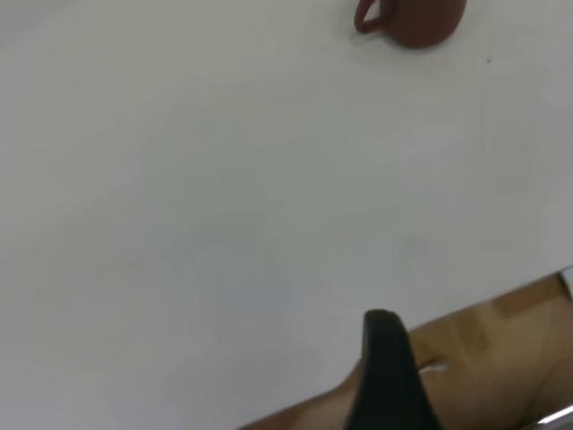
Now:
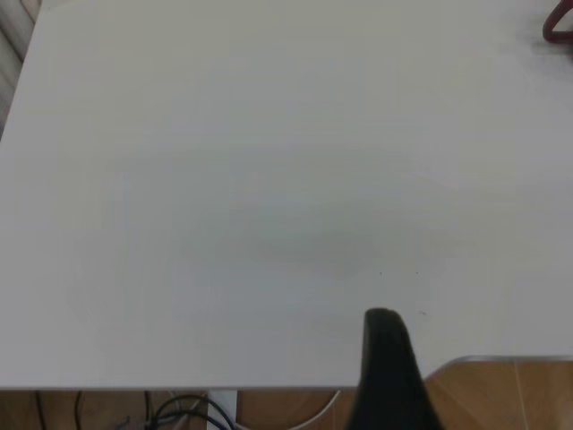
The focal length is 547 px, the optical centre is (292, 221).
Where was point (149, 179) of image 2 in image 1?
[42, 280]
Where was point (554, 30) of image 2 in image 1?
[363, 19]
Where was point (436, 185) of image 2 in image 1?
[308, 196]
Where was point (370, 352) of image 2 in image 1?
on the gripper
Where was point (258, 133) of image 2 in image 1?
[132, 197]
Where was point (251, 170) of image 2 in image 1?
[138, 237]
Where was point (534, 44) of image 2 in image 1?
[352, 35]
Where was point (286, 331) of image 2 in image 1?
[223, 376]
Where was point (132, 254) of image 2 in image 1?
[54, 360]
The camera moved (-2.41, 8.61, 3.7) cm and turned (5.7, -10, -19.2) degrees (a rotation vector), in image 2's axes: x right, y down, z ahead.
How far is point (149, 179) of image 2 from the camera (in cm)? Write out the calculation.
Match in image 1: (42, 280)
Lens distortion: small
Corrected for the turn = (42, 280) rotated by (-5.7, 10, 19.2) degrees = (133, 263)
Shift in y = 263 - 179 = 84 px
Pixels from centre = 263 - 221 = 42 px
Depth = (focal length × move down - pixels from centre × move ahead) / shift = (547 × 8.61 - 42 × 3.7) / 84 = (4709.67 - 155.4) / 84 = 4554.27 / 84 = 54.2 cm
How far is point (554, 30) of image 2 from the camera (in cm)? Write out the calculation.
Match in image 1: (363, 19)
Lens distortion: small
Corrected for the turn = (363, 19) rotated by (-5.7, 10, 19.2) degrees = (514, 121)
Shift in y = 121 - 30 = 91 px
Pixels from centre = 121 - 221 = -100 px
Depth = (focal length × move down - pixels from centre × move ahead) / shift = (547 × 8.61 - (-100) × 3.7) / 91 = (4709.67 - (-370)) / 91 = 5079.67 / 91 = 55.8 cm
